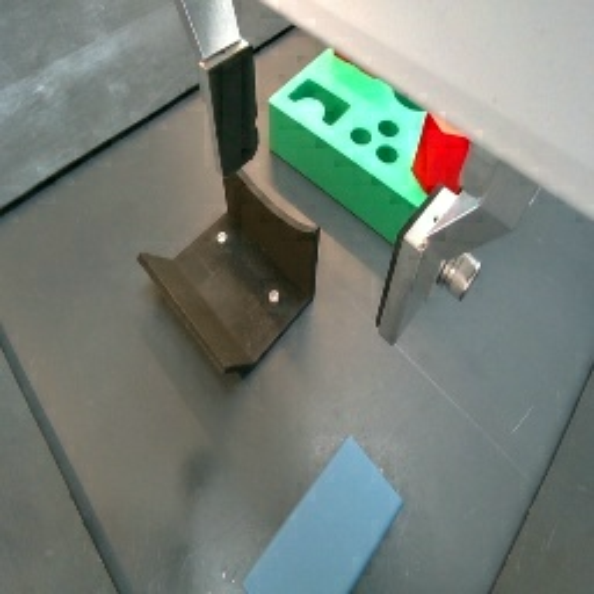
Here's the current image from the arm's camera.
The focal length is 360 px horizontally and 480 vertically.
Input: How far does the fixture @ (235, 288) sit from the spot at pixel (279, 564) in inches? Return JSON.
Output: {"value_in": 7.1}
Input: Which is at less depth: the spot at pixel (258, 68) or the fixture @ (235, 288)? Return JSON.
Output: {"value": "fixture @ (235, 288)"}
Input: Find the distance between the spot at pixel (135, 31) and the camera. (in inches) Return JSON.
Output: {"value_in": 17.4}
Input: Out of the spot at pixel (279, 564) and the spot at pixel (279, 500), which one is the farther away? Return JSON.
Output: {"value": "spot at pixel (279, 500)"}
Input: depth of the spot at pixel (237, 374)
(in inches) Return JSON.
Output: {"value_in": 12.2}
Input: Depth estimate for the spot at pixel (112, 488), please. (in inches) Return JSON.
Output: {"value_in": 10.6}
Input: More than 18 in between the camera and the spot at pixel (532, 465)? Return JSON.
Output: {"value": false}
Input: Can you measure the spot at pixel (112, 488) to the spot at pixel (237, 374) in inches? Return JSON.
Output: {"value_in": 4.5}
